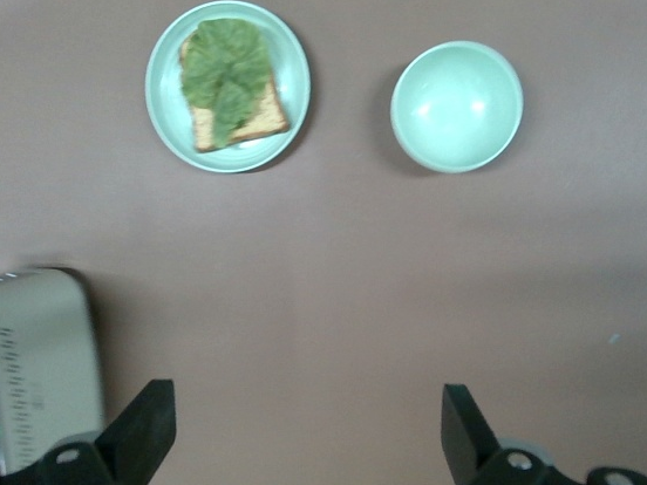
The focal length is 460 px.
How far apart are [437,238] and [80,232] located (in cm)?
46.6

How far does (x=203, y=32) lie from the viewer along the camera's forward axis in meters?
0.527

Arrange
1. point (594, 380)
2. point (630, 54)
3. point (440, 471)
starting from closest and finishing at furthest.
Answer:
point (630, 54), point (594, 380), point (440, 471)

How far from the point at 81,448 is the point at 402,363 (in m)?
0.500

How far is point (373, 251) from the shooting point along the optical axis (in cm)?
56.2

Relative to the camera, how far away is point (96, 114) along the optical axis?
23.12 inches

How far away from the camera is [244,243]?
22.93 inches

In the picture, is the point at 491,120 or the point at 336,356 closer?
the point at 491,120

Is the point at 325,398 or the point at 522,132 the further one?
the point at 325,398

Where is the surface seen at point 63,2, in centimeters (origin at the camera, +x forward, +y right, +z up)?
(57.4, -32.7, 30.2)

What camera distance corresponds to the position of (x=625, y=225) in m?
0.518

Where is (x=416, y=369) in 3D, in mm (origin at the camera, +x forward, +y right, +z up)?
(573, 118, -161)

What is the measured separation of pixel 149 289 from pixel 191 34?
1.067 feet

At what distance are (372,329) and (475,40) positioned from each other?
0.368 m

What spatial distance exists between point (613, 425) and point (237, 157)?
0.571 meters

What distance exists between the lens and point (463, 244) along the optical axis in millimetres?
546

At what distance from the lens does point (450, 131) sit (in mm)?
522

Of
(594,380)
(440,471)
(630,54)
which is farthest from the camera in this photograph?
(440,471)

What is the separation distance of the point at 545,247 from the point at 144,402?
51.2 centimetres

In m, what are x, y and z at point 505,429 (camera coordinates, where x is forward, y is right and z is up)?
(0.566, 0.230, -0.236)

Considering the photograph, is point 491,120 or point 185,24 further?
point 185,24

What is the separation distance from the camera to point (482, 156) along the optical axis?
1.615 feet

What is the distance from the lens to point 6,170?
2.011 feet
